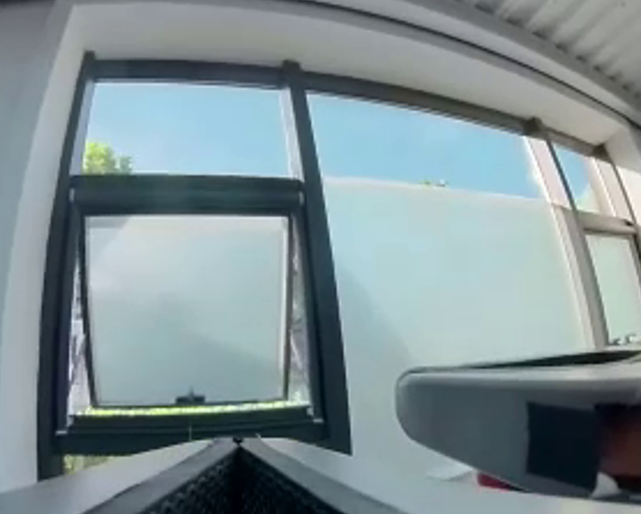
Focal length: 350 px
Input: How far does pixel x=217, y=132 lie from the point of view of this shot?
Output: 1.37 m.
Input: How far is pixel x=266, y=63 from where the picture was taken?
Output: 1.50 m.
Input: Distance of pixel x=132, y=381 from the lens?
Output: 1.18 m.
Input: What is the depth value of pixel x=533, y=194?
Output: 2.02 m.
